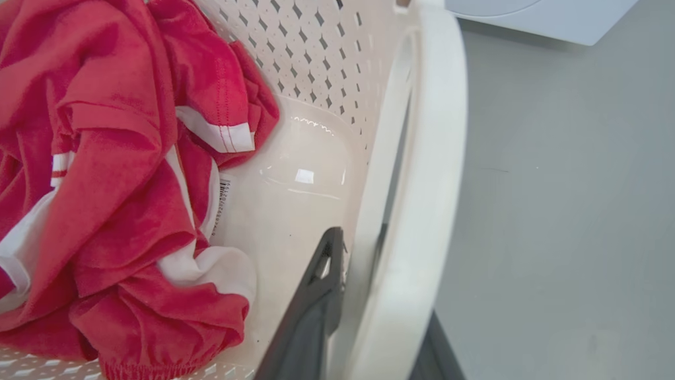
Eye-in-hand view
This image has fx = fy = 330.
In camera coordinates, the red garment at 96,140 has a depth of 6.2 inches.
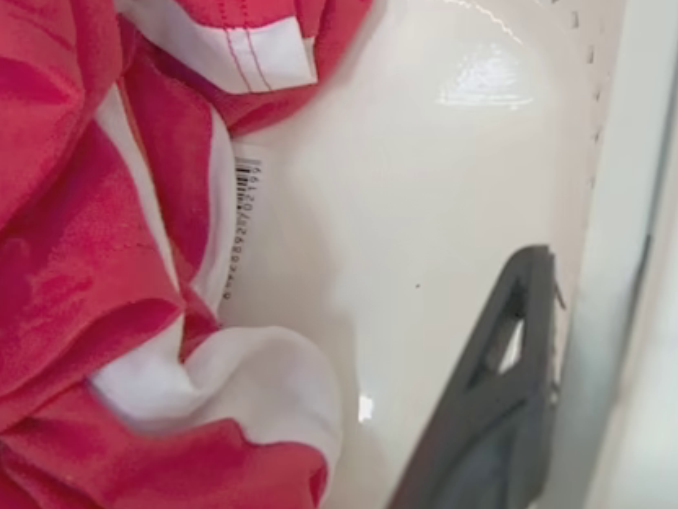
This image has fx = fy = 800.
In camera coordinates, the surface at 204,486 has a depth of 6.6 inches.
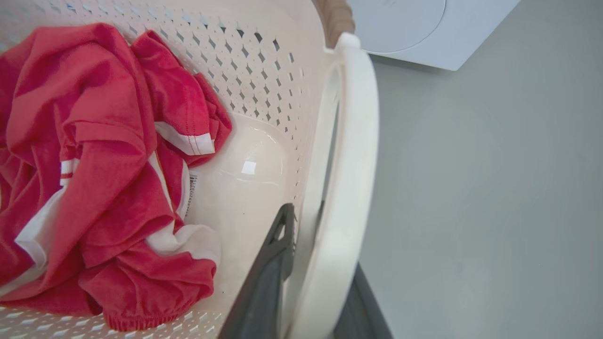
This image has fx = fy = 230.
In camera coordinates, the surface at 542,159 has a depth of 9.8 inches.
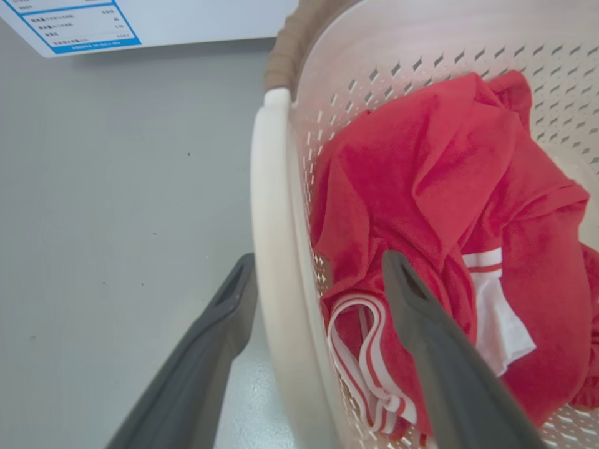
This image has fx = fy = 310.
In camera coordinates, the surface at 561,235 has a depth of 5.9 inches.
